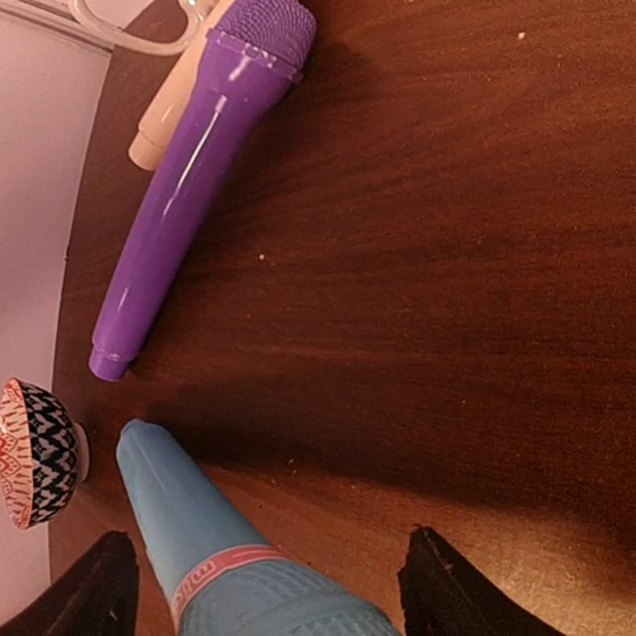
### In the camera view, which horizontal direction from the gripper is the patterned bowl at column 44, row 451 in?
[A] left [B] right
[A] left

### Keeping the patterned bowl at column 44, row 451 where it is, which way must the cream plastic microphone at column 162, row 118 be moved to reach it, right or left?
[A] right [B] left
[B] left

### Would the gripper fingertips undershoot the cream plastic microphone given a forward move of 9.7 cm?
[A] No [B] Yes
[B] Yes

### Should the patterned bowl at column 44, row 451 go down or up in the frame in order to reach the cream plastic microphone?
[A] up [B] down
[A] up

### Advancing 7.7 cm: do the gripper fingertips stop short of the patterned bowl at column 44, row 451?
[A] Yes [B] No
[A] Yes

